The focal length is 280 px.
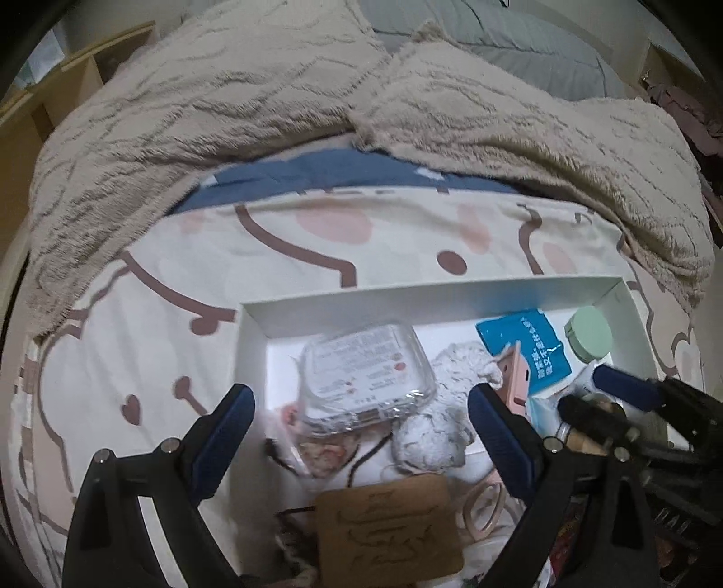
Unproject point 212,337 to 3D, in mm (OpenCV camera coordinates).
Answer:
(-109, 20, 186)

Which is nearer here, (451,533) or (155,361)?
(451,533)

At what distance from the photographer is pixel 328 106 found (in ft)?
0.969

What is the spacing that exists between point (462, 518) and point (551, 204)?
0.291 m

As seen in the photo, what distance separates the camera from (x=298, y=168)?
0.265m

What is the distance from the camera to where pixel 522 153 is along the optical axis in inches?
9.24

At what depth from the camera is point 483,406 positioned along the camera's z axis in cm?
9.5

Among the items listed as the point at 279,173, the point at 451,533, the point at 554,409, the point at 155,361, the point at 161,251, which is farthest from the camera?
the point at 279,173

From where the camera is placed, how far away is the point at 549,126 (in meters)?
0.229

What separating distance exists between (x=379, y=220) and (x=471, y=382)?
0.499 feet

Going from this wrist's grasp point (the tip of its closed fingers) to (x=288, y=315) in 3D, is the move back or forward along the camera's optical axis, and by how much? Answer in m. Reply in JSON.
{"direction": "forward", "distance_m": 0.034}

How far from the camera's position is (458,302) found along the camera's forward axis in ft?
0.565

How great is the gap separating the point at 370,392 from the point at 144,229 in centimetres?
27.8

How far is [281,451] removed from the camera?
0.488ft

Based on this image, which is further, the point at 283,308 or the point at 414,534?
the point at 283,308

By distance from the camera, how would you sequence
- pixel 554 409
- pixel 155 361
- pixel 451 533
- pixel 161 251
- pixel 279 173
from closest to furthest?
pixel 451 533
pixel 554 409
pixel 155 361
pixel 161 251
pixel 279 173

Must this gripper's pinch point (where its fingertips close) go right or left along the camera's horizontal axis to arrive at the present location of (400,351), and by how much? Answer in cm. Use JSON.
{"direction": "right", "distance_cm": 2.4}

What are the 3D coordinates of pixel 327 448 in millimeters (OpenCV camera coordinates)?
(-18, 79, 144)

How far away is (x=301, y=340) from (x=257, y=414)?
58mm

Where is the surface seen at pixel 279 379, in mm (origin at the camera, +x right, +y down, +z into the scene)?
(-53, 46, 176)

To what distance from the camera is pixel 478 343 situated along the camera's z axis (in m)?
0.148

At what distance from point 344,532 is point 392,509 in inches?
1.13

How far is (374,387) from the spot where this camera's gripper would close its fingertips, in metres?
0.017

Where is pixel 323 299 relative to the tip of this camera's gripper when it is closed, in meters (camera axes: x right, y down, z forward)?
(-0.020, -0.041, 0.026)

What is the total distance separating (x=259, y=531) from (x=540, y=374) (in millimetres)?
202

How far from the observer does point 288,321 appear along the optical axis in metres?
0.170

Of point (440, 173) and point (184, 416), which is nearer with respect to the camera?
point (184, 416)
